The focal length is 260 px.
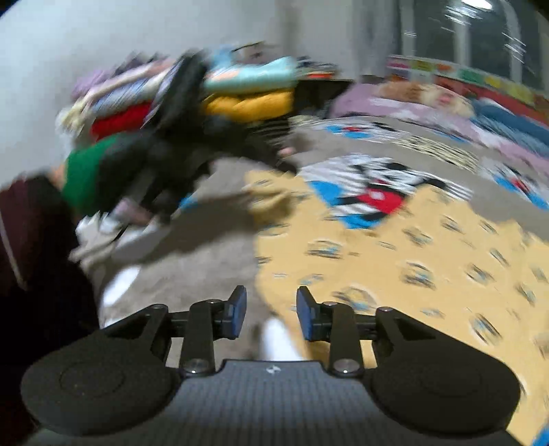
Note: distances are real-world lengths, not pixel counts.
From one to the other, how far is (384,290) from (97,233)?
396mm

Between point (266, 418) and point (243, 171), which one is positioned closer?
point (266, 418)

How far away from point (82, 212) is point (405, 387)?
26.7 cm

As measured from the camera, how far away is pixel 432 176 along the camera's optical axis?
45.9 cm

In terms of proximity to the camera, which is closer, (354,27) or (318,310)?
(318,310)

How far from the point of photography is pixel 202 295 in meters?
0.228

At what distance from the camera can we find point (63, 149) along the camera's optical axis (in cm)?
104.8

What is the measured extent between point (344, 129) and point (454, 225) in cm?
65.7

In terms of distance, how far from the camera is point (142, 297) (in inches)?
8.85

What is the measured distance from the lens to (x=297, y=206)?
35.0cm

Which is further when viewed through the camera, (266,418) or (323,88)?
(323,88)

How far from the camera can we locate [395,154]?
1.947 ft

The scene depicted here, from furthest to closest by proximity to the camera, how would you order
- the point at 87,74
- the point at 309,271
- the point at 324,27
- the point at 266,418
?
1. the point at 324,27
2. the point at 87,74
3. the point at 309,271
4. the point at 266,418

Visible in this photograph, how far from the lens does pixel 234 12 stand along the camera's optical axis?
144.9cm

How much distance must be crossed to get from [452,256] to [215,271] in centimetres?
27.0

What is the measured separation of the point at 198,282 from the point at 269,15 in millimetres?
2394

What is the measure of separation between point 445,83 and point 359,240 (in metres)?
1.661

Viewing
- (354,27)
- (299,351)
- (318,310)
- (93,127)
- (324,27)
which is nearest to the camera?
(318,310)

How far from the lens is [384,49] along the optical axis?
1312 millimetres

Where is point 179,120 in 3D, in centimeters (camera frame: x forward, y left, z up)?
(18.2, 7.3, 8.8)

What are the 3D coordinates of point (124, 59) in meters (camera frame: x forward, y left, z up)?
(1.145, 0.934, 1.091)

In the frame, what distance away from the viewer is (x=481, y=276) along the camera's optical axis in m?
0.214

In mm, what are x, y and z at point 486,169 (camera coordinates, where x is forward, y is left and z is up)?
(538, -634, 183)
